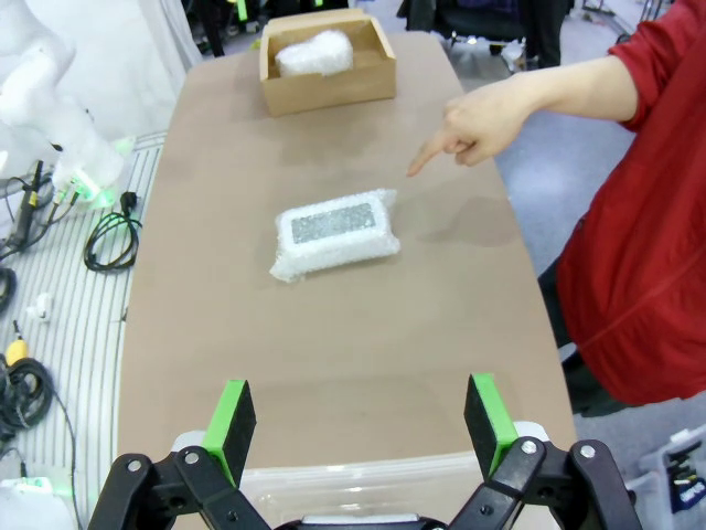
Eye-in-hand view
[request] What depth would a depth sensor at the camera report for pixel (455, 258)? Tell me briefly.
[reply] The distance between the lens and pixel (455, 258) is 0.546 metres.
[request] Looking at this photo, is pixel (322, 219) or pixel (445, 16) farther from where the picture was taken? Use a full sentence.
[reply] Between pixel (322, 219) and pixel (445, 16), the more distant from the lens is pixel (445, 16).
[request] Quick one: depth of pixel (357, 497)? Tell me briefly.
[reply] The distance from the camera to pixel (357, 497) is 0.412 metres.
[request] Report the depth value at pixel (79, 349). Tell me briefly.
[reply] Judging by eye, pixel (79, 349) is 0.659 metres from the camera.
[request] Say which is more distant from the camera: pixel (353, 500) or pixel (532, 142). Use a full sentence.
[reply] Between pixel (353, 500) and pixel (532, 142), the one lying at greater depth is pixel (532, 142).
